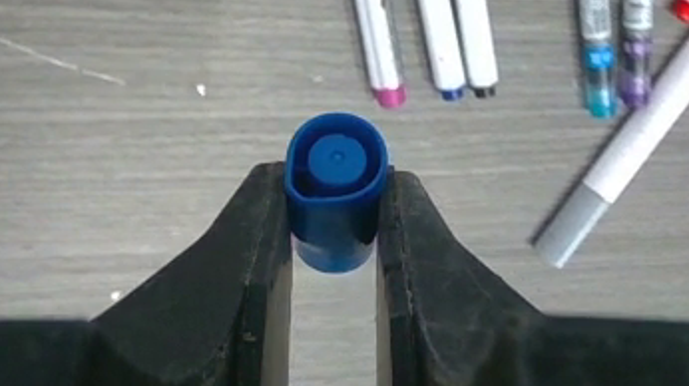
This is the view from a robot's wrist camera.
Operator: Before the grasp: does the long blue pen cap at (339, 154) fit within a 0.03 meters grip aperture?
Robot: Yes.
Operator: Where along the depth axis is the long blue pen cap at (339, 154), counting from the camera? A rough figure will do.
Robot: Its depth is about 0.13 meters.
